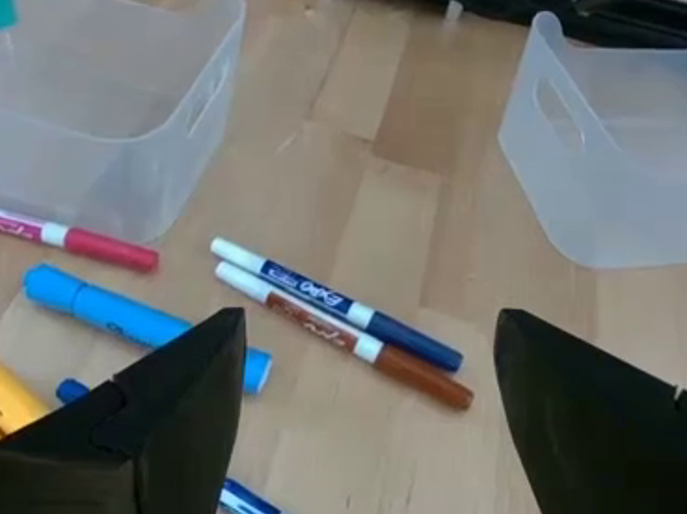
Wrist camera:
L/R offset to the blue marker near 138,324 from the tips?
Left: 3.3 inches

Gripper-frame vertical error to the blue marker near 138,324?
Down: 2.9 inches

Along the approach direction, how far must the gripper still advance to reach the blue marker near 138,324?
~5.6 inches

